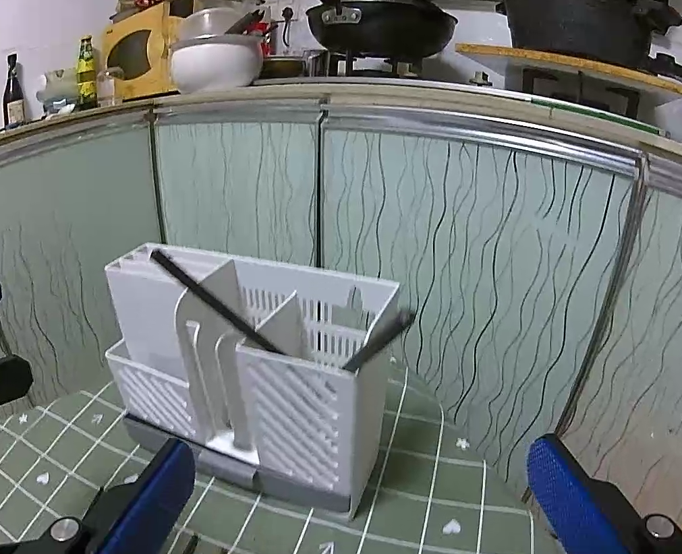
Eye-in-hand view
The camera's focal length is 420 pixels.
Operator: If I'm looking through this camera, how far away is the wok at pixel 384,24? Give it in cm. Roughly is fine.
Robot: 69 centimetres
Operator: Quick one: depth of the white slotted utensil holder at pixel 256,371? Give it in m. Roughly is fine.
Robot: 0.26 metres
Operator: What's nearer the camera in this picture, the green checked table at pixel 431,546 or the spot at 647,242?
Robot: the green checked table at pixel 431,546
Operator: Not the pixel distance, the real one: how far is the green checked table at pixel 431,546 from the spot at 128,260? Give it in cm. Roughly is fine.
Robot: 35 centimetres
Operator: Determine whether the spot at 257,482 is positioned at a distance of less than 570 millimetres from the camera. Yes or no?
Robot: yes
